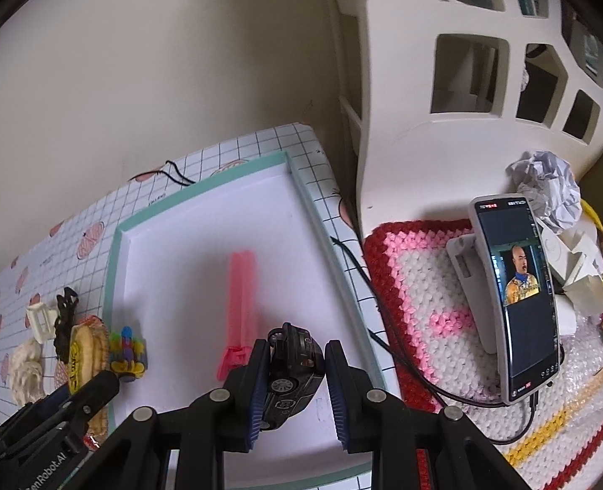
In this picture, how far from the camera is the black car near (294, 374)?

0.099 m or so.

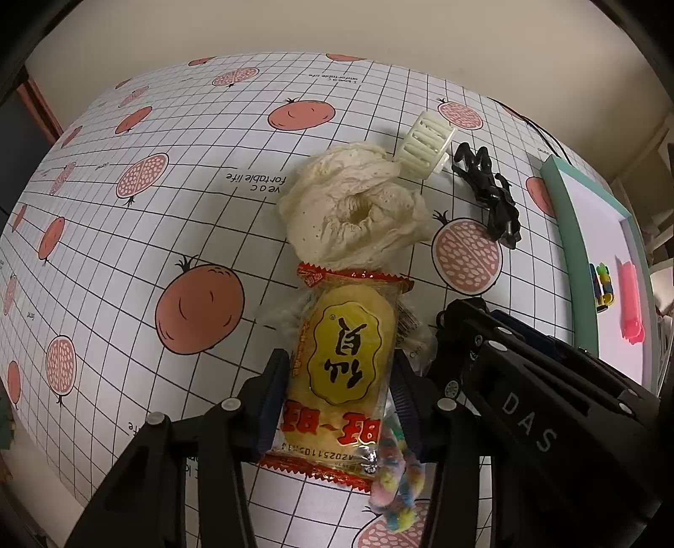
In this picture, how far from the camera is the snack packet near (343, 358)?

0.100 m or so.

